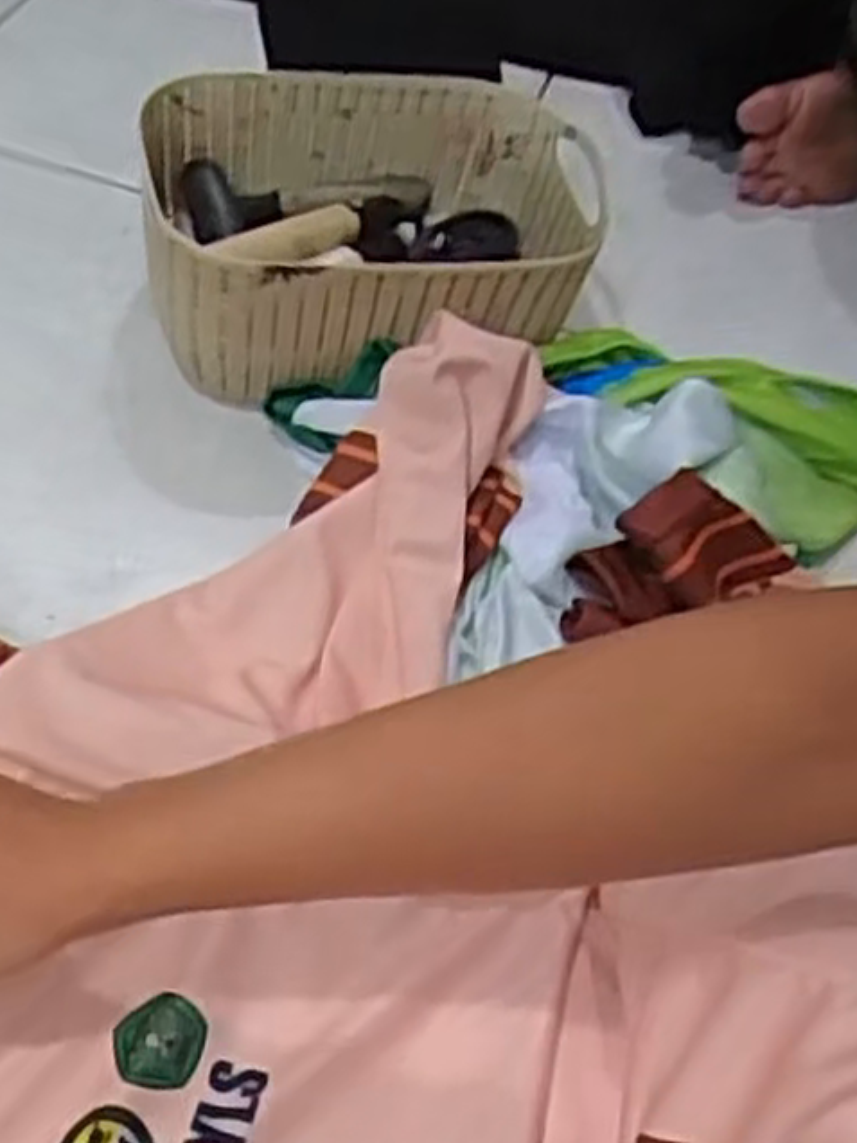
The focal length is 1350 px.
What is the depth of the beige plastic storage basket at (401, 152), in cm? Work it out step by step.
Edges: (142, 225), (608, 225)
Actual span ~ 27.0 cm
Apparent span = 608 - 142 = 466 px
Depth = focal length * actual span / apparent span = 1350 * 27.0 / 466 = 78.2 cm
